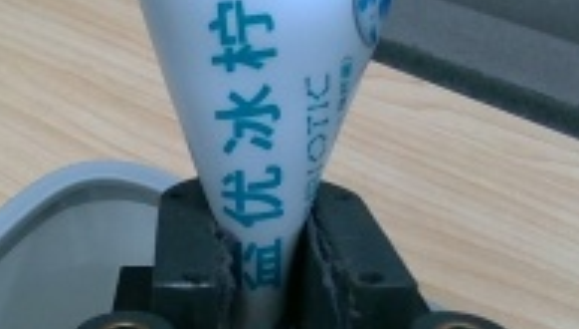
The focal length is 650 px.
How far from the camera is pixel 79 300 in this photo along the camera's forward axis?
0.523 ft

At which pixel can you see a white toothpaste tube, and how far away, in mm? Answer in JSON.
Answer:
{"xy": [270, 58], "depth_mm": 78}

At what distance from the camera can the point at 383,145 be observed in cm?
32.5

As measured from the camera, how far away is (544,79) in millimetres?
1363

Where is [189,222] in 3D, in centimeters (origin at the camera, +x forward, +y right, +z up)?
(8.8, -1.4, -0.8)

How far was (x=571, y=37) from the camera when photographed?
4.803ft

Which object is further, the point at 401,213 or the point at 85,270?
the point at 401,213

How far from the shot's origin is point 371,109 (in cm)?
34.0

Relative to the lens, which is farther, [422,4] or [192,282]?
[422,4]

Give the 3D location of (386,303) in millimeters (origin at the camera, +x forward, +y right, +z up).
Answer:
(77, 11, -16)

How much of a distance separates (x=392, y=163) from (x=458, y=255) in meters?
0.056

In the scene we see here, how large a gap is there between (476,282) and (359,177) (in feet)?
0.225

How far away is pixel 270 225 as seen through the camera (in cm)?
8.8

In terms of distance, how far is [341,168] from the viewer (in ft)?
1.019

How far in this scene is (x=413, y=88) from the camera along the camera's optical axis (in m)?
0.354

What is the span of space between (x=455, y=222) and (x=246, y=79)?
233 millimetres

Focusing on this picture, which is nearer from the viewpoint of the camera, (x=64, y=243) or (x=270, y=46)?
(x=270, y=46)

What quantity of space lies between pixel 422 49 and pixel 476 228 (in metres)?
1.138
